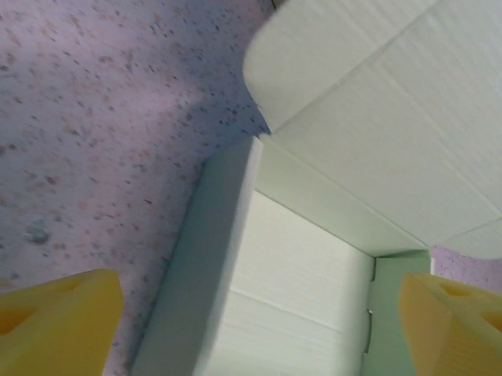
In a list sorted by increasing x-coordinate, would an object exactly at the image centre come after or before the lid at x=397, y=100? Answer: Before
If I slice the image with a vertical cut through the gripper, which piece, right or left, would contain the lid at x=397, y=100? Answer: Right
